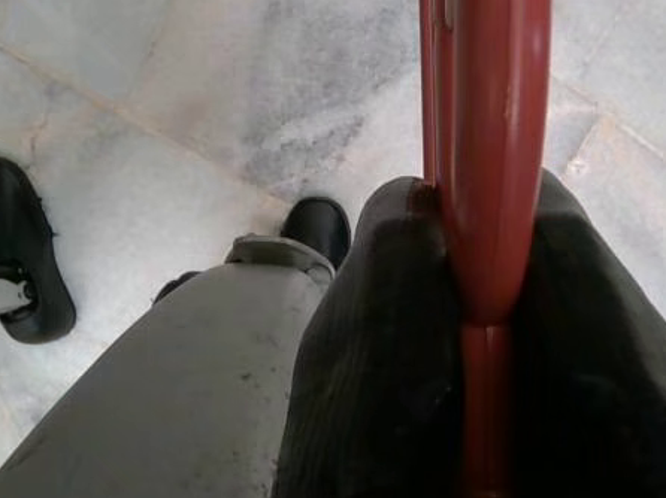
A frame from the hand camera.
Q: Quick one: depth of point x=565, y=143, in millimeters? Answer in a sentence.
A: Point x=565, y=143 has a depth from the camera of 611 millimetres.
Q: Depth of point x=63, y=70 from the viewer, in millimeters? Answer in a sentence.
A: Relative to the camera, point x=63, y=70 sits at a depth of 610 millimetres.
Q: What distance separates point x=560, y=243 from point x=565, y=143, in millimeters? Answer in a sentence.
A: Taking depth into account, point x=560, y=243 and point x=565, y=143 are 599 millimetres apart.
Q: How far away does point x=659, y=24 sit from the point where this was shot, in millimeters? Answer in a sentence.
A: The camera is separated from point x=659, y=24 by 585 millimetres.
